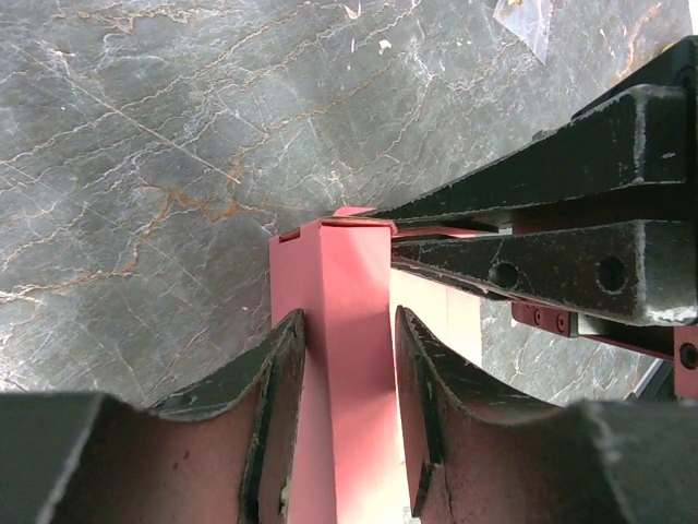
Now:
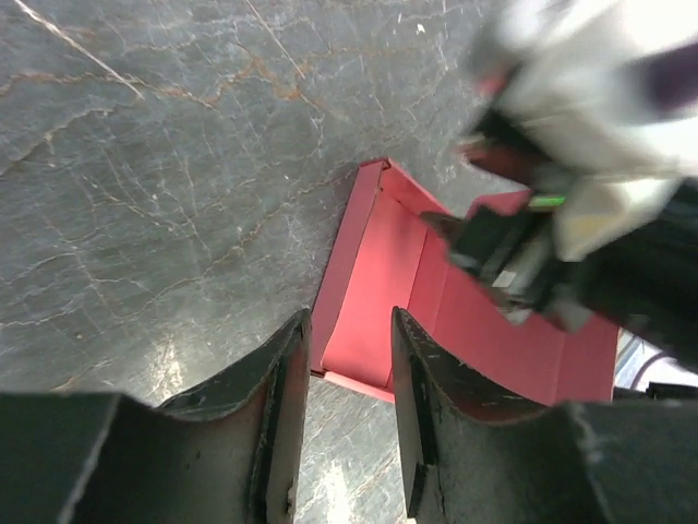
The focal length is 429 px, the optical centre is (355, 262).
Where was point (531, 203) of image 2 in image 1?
moved
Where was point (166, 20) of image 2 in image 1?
[46, 201]
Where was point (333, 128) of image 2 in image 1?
[291, 225]
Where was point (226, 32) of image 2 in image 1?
[125, 178]
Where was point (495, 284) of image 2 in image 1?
moved
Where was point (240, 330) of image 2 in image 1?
hidden
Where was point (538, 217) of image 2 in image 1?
moved
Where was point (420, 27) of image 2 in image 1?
[384, 44]
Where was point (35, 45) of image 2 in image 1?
out of view
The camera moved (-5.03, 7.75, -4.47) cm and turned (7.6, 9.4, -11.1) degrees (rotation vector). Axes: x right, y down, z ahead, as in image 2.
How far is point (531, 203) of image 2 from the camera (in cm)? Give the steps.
Same point in image 1: it moved, so can't triangulate
Estimated depth ≈ 13.5 cm
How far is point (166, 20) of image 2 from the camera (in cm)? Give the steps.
Same point in image 1: (46, 201)
Lens distortion: small
With the camera's turn undone = (46, 201) rotated by (-7.6, -9.4, 11.1) degrees = (-52, 181)
Disparity in x = -52 - 166 = -218 px
Pixels from centre = -52 - 355 = -407 px
Depth = (focal length · move right - pixels from centre · move ahead) / disparity = (429 · (-5.03) - (-407) · (-4.47)) / (-218) = (-2157.87 - 1819.29) / (-218) = -3977.16 / (-218) = 18.2 cm
